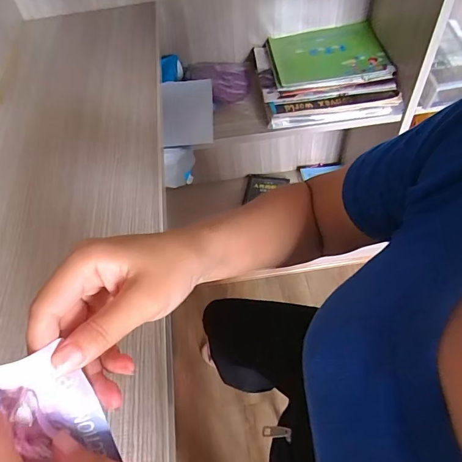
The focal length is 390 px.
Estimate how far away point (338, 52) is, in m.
0.911
